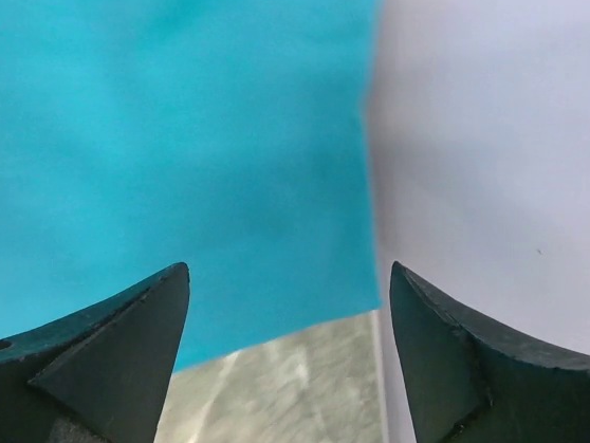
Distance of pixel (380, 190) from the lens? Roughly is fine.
Approx. 29cm.

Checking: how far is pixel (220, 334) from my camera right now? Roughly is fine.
Approx. 22cm.

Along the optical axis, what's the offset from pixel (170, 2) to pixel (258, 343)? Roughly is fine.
Approx. 4cm.

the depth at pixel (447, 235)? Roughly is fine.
Approx. 26cm.

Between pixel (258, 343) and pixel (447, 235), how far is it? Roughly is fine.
Approx. 13cm.

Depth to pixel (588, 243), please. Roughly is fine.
Approx. 18cm.

